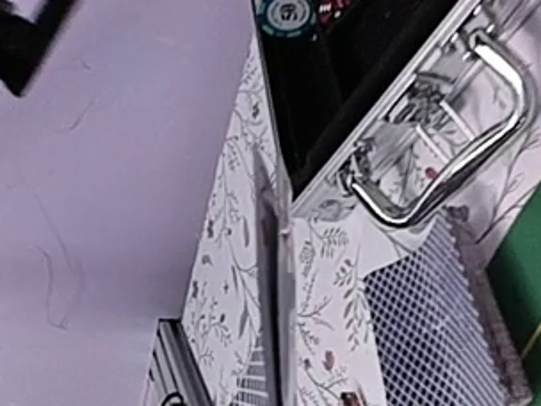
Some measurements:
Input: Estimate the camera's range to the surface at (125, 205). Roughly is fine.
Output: ~60 centimetres
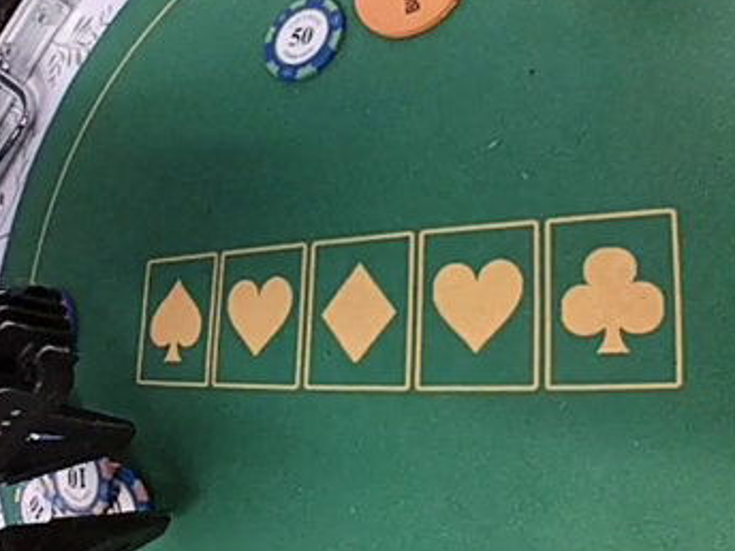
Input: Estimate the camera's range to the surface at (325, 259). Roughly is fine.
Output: ~27 centimetres
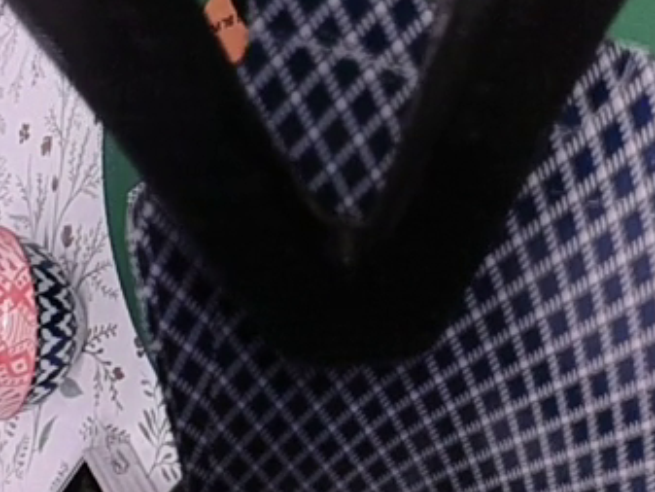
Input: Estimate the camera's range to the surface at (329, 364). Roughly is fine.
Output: ~7 centimetres
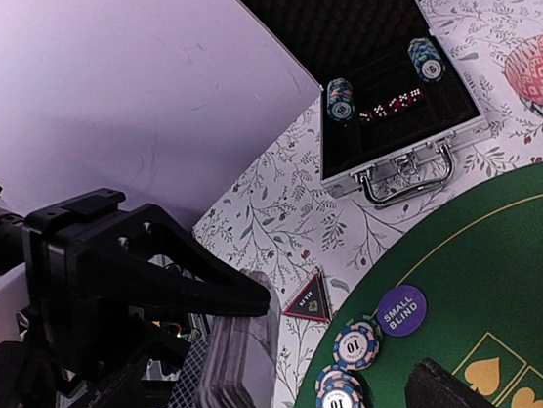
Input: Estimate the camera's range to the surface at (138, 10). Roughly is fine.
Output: ~45 centimetres
